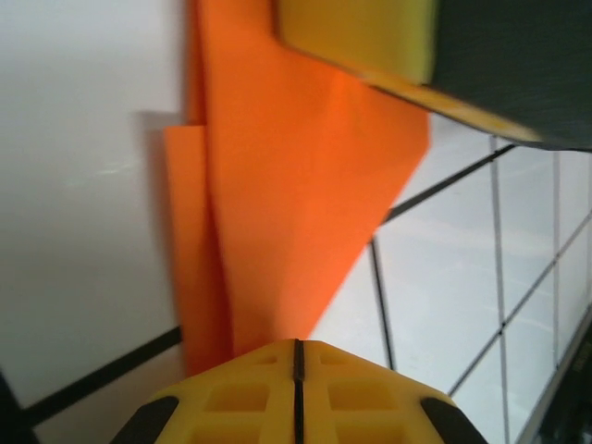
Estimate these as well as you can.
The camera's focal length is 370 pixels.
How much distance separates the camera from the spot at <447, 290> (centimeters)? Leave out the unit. 16
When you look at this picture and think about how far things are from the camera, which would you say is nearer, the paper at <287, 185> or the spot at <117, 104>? spot at <117, 104>
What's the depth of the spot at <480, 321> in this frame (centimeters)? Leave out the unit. 19
